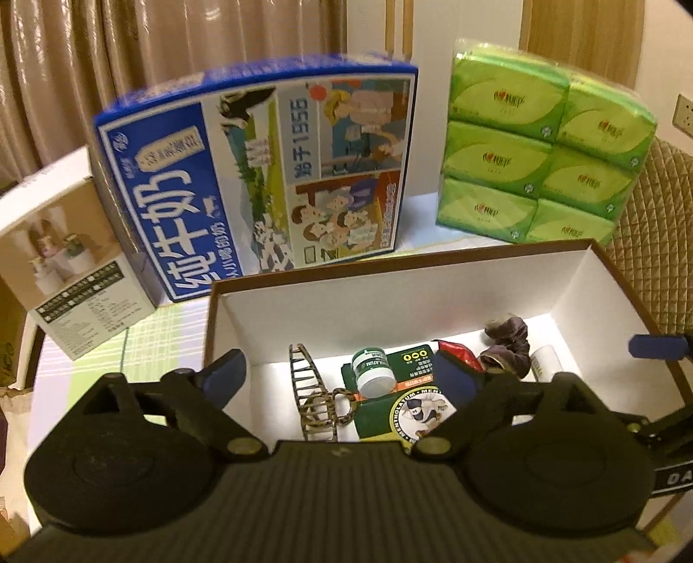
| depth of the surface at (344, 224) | 34.2cm. |
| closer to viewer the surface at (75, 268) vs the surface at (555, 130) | The surface at (75, 268). |
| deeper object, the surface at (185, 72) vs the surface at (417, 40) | The surface at (185, 72). |
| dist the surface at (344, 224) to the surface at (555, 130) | 26.6cm. |
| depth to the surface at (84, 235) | 22.3cm. |
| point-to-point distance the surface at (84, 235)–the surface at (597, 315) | 49.3cm. |
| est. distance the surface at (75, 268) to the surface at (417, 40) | 77.9cm. |
